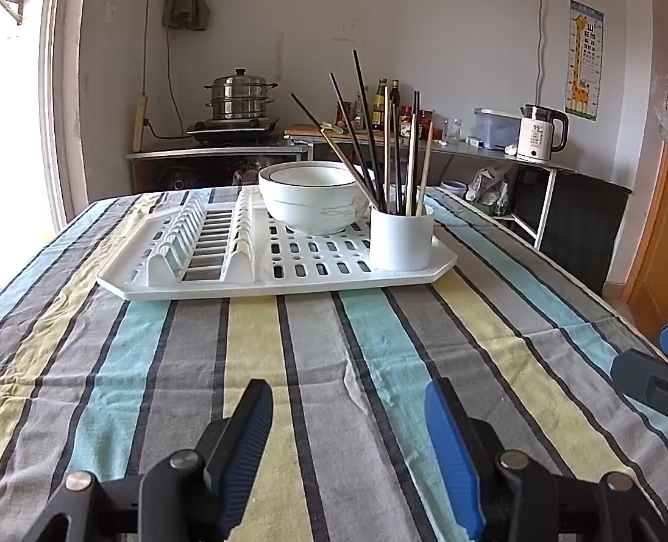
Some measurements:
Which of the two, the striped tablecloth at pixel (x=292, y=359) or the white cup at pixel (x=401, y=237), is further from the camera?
the white cup
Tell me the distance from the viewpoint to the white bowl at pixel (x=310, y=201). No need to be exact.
43 centimetres
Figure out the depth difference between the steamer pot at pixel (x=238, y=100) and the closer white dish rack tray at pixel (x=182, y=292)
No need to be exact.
104 centimetres
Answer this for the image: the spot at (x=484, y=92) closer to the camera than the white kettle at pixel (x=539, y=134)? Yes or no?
no
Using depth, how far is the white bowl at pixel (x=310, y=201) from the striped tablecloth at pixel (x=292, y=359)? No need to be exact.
21 centimetres
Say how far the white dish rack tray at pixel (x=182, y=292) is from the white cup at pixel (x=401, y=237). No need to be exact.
22 centimetres
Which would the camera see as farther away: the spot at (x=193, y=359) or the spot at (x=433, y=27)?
the spot at (x=433, y=27)
